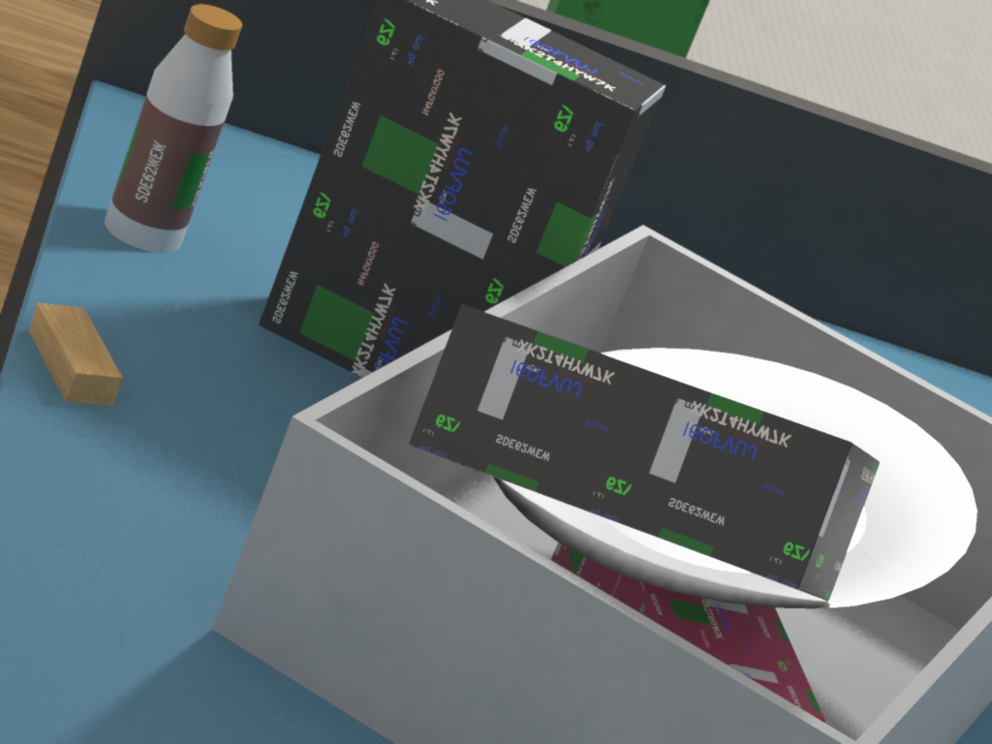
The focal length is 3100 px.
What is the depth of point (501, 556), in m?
1.375
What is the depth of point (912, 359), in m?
2.037
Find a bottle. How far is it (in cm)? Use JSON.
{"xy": [175, 135], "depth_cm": 174.5}
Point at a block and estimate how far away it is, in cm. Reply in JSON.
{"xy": [75, 355], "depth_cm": 160.3}
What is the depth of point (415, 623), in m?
1.404
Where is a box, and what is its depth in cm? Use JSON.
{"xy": [453, 177], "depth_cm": 167.6}
